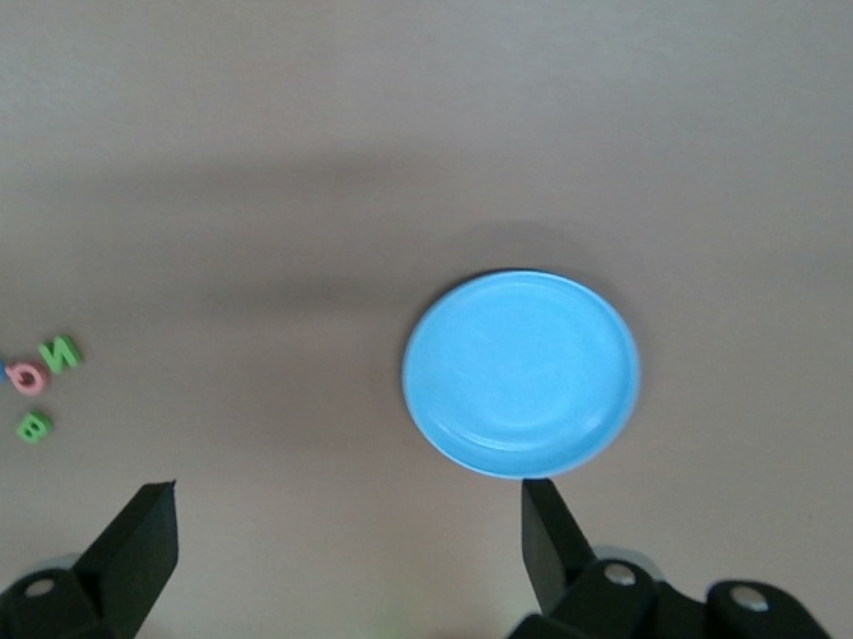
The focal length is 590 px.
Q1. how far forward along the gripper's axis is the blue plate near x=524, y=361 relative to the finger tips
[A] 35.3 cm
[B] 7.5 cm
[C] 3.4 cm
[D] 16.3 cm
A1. A

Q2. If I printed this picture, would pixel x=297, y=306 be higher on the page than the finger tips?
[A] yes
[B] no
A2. A

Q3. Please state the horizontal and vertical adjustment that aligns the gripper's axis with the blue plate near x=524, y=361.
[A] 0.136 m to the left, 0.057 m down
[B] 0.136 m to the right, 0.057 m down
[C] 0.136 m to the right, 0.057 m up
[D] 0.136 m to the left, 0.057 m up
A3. B

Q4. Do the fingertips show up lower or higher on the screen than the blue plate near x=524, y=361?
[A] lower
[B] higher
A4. A

